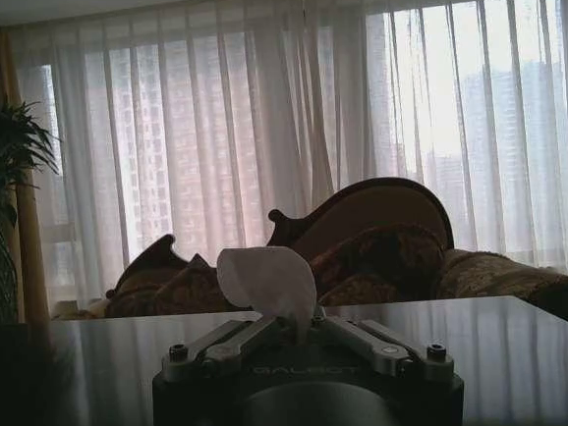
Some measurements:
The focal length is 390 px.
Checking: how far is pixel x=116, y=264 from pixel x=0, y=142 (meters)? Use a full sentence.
The distance of pixel x=116, y=264 from pixel x=0, y=142 is about 1.01 meters.
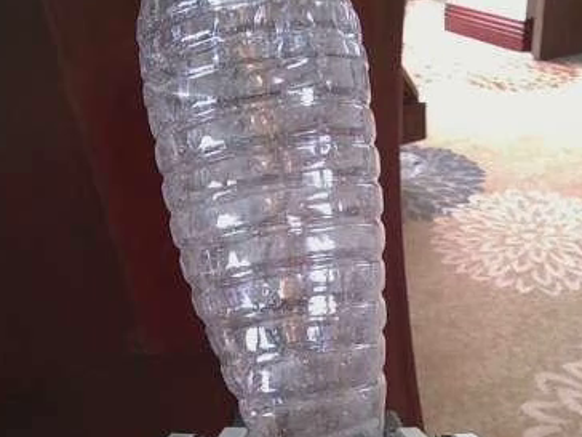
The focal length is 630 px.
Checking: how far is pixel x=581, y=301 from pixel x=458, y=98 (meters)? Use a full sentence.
The distance of pixel x=581, y=301 from pixel x=458, y=98 is about 0.88 meters.
